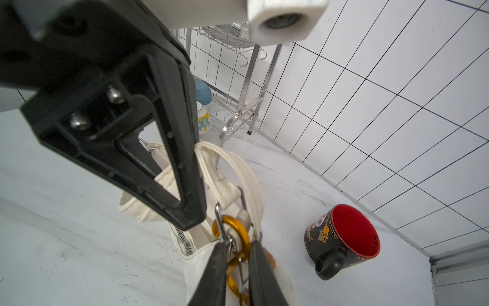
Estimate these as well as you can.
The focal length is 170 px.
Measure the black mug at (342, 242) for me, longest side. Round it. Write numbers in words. Six inches
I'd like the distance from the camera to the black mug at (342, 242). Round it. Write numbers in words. Thirteen inches
